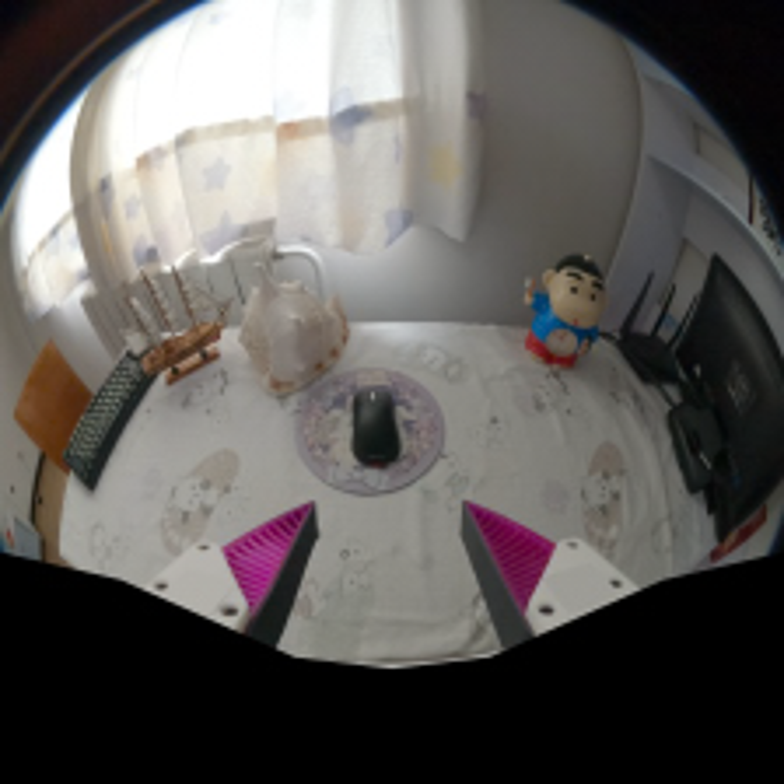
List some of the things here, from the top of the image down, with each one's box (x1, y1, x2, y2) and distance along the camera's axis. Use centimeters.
- cartoon boy figurine: [525, 256, 606, 368], 43.9 cm
- wooden model ship: [126, 266, 231, 385], 45.4 cm
- round purple mouse pad: [298, 368, 444, 497], 46.6 cm
- black computer mouse: [354, 388, 402, 466], 41.8 cm

